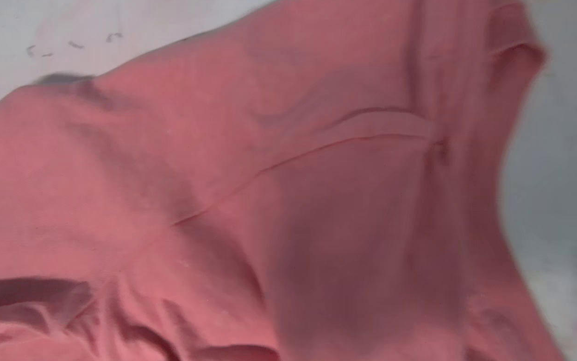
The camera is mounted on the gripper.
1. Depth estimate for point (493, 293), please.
Approx. 15.6 centimeters.
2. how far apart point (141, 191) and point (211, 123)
Approx. 5.4 centimeters.
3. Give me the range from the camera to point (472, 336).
Approx. 15.2 centimeters.
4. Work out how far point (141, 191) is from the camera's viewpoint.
Approx. 16.8 centimeters.
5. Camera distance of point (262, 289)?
Approx. 15.6 centimeters.
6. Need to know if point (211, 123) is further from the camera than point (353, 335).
Yes.
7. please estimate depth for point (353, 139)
Approx. 16.7 centimeters.
